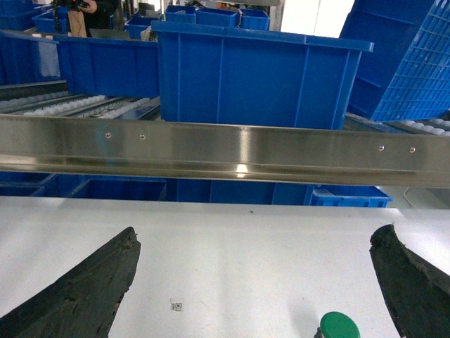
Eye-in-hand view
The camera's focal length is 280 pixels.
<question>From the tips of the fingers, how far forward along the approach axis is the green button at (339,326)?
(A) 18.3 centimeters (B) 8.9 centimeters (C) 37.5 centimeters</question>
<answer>(B) 8.9 centimeters</answer>
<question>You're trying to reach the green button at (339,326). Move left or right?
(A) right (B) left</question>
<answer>(A) right</answer>
